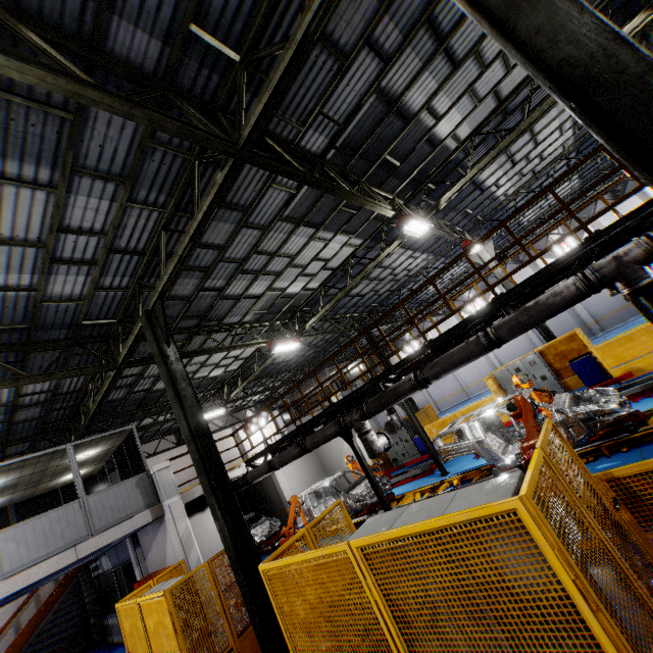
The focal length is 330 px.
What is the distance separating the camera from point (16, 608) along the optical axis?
15562 millimetres

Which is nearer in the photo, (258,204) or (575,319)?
(258,204)

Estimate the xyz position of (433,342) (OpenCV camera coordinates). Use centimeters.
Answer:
(277, 41, 848)

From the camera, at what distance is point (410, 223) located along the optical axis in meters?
10.2

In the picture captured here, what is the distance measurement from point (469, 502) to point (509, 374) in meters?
14.2

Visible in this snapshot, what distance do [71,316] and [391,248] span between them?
10143mm

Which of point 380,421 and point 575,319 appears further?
point 380,421

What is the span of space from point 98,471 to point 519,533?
18508 millimetres

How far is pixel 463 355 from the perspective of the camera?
24.5 feet

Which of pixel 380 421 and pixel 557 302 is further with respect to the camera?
pixel 380 421

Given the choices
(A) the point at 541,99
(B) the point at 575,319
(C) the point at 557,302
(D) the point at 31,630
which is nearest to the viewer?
(C) the point at 557,302

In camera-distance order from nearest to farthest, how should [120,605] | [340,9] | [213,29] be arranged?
[213,29] → [340,9] → [120,605]

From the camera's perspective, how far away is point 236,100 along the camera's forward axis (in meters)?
5.89

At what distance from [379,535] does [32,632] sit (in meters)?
20.1

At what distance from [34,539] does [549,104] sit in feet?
61.0

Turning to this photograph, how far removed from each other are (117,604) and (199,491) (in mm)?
3788

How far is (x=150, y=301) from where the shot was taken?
8.00 metres

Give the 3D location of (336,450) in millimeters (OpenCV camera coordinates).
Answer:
(607, 7760, 20438)

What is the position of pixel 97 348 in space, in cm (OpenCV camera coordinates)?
(-731, 70, 1042)

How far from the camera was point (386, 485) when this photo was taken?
12.6 m

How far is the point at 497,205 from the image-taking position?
1656 centimetres

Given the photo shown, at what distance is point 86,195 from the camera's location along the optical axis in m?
6.05

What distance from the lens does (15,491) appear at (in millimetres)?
12055
